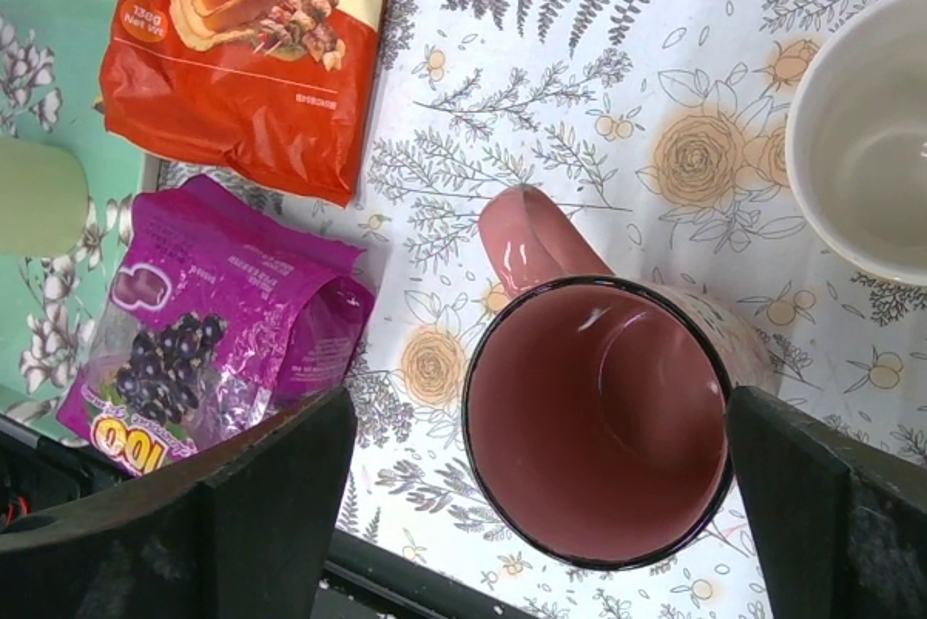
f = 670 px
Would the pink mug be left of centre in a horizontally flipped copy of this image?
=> yes
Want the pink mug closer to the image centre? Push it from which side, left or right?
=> right
